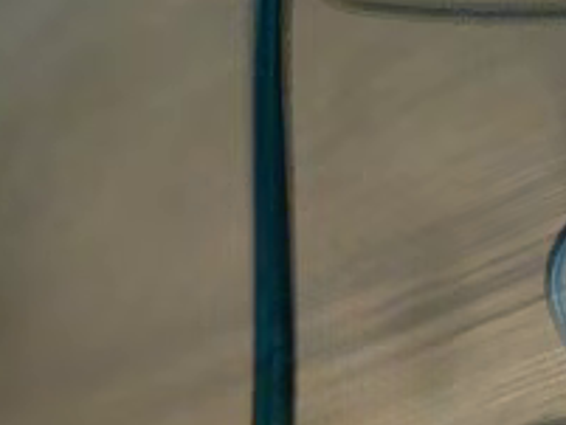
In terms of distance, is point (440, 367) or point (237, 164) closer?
point (440, 367)

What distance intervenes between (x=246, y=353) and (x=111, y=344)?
0.06m

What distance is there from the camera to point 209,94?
0.39 meters

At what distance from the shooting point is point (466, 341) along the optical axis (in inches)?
13.47

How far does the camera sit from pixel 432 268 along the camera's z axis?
0.35m

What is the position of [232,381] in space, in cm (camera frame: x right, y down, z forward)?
(-2.1, 6.9, 37.1)

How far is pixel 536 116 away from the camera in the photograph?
1.129 feet

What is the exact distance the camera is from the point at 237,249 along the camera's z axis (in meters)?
0.38

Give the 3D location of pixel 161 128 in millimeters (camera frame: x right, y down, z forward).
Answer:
(-52, -37, 396)

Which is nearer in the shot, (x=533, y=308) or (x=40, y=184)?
(x=533, y=308)

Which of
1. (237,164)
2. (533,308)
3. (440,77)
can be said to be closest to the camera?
(533,308)

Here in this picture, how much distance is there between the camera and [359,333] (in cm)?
35.6

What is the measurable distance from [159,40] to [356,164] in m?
0.11

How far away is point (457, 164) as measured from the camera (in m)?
0.35

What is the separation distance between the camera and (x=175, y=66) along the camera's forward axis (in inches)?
15.65

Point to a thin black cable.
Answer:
(268, 223)

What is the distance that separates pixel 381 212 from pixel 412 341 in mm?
51
